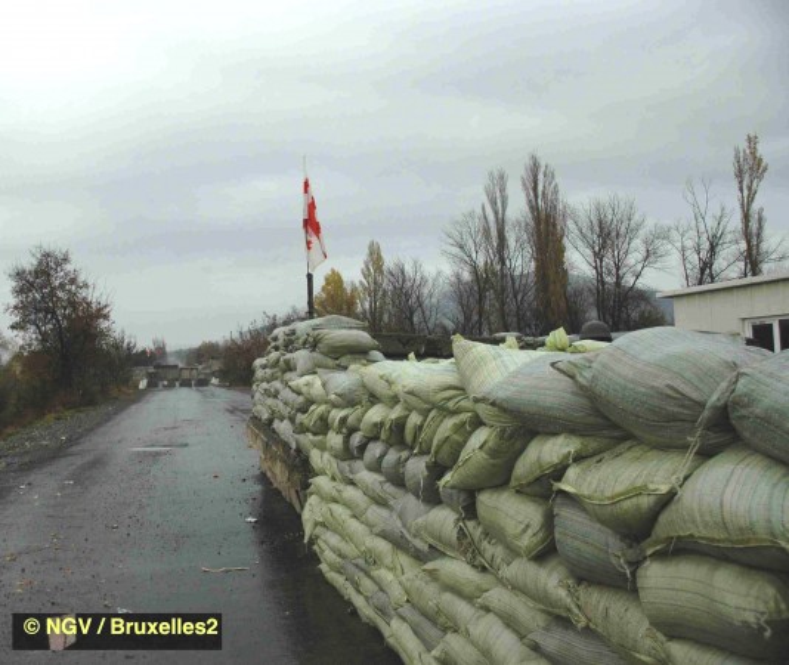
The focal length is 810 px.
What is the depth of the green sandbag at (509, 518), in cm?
263.3
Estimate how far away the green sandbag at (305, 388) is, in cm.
672.3
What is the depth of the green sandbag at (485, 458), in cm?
284.8
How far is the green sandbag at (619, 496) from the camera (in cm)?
210.5
